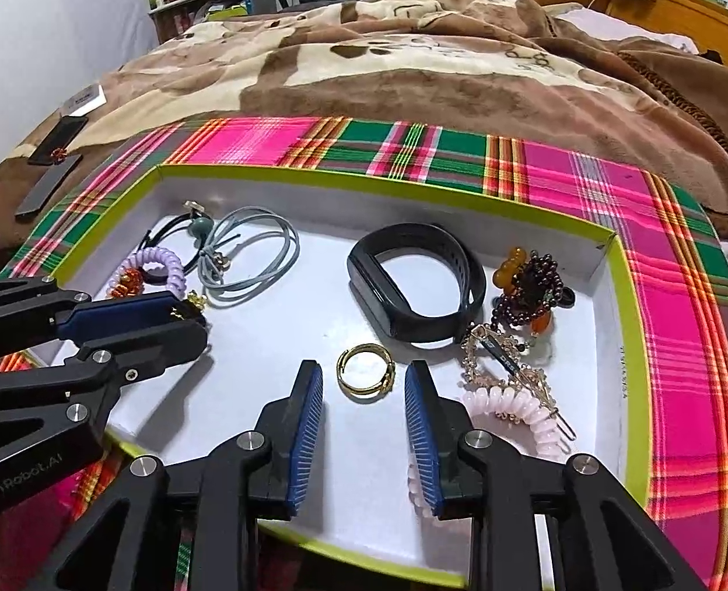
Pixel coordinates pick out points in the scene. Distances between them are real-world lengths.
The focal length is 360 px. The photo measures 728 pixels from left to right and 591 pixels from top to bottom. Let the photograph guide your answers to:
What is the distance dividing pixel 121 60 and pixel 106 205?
2.050m

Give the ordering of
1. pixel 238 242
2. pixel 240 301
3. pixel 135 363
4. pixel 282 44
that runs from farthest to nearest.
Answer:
pixel 282 44, pixel 238 242, pixel 240 301, pixel 135 363

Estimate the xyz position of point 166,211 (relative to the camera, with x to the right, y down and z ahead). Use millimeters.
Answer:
(-139, -58, 220)

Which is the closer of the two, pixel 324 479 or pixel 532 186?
pixel 324 479

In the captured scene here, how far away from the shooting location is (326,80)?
504 millimetres

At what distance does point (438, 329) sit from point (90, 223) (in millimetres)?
279

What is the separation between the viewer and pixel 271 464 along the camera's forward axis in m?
0.075

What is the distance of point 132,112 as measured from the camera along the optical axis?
20.08 inches

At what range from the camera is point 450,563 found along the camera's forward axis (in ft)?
0.309

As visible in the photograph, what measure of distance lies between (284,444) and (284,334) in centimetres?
8.0

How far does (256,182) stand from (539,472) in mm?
192

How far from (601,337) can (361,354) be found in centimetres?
11.0

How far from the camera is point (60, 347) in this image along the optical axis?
0.153 m

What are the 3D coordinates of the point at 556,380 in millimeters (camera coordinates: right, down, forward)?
(81, 36, 133)

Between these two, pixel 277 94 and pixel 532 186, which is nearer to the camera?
pixel 532 186

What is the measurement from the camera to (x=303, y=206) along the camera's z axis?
19.2cm

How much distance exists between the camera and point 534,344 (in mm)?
143

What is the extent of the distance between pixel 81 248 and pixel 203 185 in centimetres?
8.9

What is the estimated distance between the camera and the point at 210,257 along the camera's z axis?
17.6 cm

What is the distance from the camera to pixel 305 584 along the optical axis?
0.093 meters

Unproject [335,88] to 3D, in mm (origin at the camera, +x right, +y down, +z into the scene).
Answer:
(-44, -315, 481)

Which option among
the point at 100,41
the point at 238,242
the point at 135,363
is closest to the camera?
the point at 135,363

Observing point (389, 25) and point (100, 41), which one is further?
point (100, 41)
